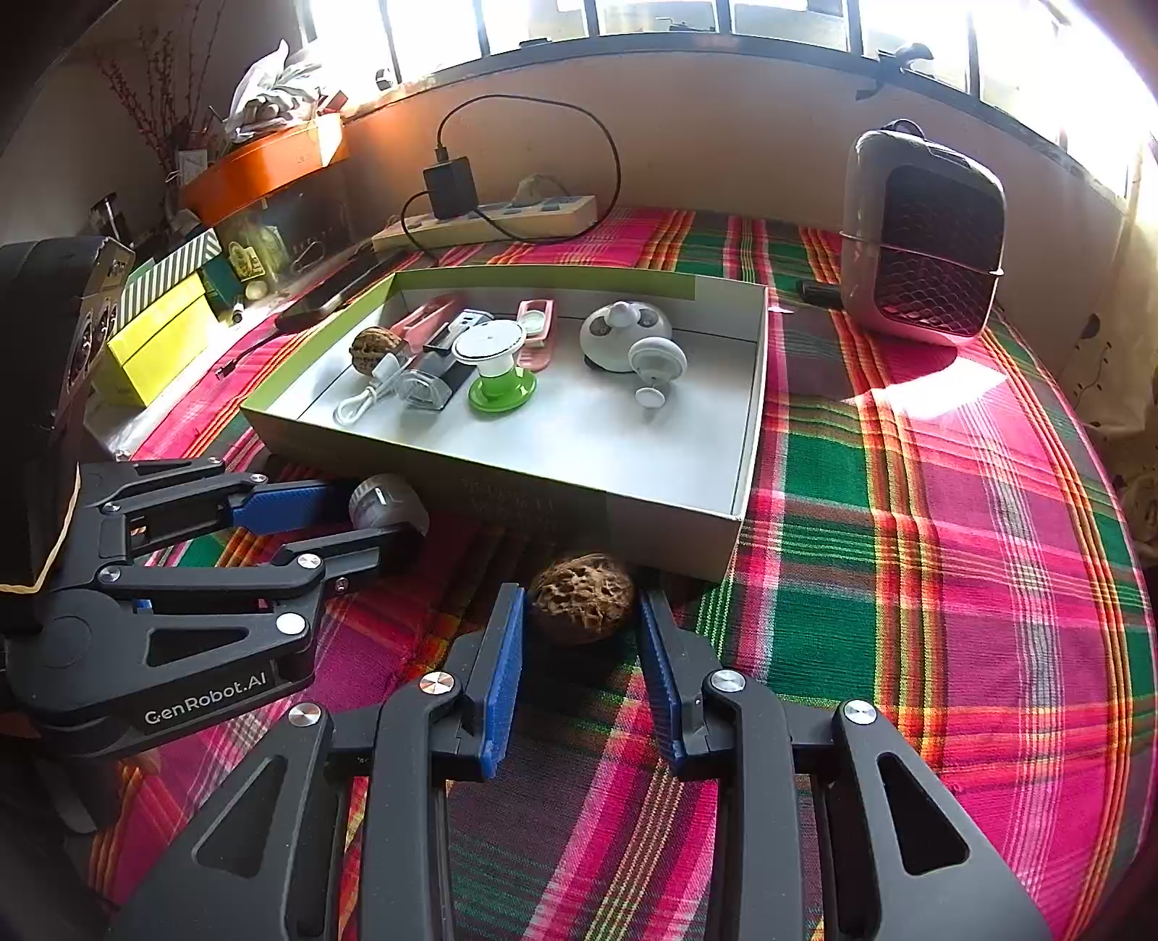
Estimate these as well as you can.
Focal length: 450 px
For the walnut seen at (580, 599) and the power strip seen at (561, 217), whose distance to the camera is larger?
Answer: power strip
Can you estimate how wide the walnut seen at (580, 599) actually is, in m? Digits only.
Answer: 0.028
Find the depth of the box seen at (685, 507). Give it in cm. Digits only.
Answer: 11.3
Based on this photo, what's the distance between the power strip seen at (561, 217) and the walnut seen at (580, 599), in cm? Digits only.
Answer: 37.2
